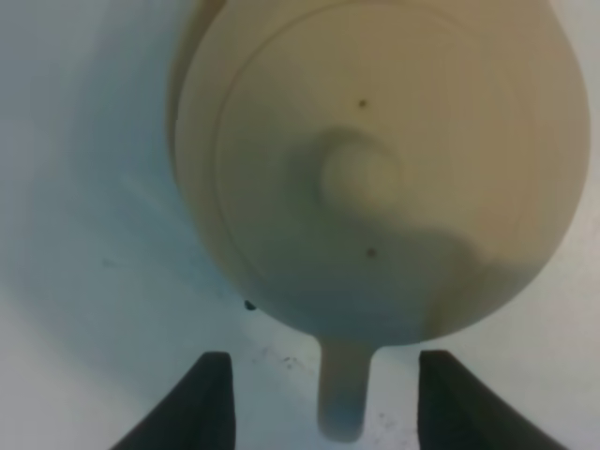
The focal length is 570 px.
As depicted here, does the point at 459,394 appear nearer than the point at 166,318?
Yes

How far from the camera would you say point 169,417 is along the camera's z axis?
9.3 cm

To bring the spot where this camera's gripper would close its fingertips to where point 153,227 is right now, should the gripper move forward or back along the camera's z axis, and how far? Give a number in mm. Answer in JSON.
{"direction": "forward", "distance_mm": 62}

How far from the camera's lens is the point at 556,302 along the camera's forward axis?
7.22 inches

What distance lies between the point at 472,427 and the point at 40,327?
16.5cm

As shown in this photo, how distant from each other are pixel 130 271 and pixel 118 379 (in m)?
0.042

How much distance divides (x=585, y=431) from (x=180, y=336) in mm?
142

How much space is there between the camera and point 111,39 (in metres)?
0.171

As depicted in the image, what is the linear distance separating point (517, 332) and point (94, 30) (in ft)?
0.532

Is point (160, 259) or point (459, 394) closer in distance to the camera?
point (459, 394)

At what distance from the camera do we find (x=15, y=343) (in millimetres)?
204

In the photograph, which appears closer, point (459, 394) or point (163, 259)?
point (459, 394)

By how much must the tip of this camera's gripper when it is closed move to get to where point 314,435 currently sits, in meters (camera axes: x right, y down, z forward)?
(0.000, 0.044, 0.080)

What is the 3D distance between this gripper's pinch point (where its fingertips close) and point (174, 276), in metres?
0.083

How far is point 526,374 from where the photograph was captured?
192 millimetres

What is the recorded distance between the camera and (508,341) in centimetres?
18.9

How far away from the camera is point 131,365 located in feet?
0.665

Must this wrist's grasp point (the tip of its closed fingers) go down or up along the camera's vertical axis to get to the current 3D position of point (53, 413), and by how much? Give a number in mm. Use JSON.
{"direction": "down", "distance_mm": 38}

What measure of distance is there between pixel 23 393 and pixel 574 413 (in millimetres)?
194

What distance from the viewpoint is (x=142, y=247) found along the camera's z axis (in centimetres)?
18.9

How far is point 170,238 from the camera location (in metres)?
0.187

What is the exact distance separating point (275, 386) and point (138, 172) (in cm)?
8.6

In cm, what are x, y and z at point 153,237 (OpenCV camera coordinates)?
(-5.0, 0.3, 18.7)

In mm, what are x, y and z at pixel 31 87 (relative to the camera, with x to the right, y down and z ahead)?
(-84, -44, 177)

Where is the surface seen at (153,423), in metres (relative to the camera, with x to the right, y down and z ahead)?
(-0.024, 0.031, 0.092)
